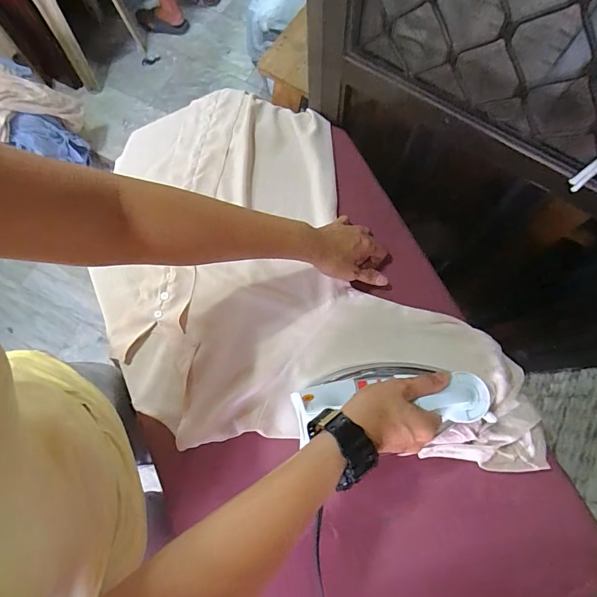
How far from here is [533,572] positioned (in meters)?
0.444

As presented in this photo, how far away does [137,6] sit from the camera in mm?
1737

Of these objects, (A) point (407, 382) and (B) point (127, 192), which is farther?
(A) point (407, 382)

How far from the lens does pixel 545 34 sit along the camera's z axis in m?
0.438

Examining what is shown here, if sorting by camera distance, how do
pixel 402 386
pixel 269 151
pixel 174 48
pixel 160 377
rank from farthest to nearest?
pixel 174 48, pixel 269 151, pixel 160 377, pixel 402 386

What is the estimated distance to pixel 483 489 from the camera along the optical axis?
468 mm

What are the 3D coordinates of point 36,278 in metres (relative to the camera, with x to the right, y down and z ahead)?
(-0.973, -0.073, 1.427)

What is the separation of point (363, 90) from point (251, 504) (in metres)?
0.551

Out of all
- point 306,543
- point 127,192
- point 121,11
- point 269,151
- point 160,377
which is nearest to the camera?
point 127,192

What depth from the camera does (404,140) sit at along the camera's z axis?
59.7 centimetres

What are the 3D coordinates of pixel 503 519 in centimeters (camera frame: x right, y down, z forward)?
(24.5, 26.4, 45.9)

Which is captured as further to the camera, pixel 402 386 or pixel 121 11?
pixel 121 11

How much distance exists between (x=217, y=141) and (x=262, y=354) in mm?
355

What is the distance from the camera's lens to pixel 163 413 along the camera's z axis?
0.514 metres

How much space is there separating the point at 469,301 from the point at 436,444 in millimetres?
477

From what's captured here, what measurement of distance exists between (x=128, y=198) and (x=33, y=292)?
4.481 ft

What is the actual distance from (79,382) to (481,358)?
50.1 centimetres

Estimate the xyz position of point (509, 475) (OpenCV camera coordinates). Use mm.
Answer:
(259, 217, 472)

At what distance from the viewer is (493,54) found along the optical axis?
0.492 meters

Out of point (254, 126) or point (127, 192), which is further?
point (254, 126)

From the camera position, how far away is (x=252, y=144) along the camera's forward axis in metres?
0.624

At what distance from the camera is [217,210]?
1.283 feet

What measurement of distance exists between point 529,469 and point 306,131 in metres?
0.554
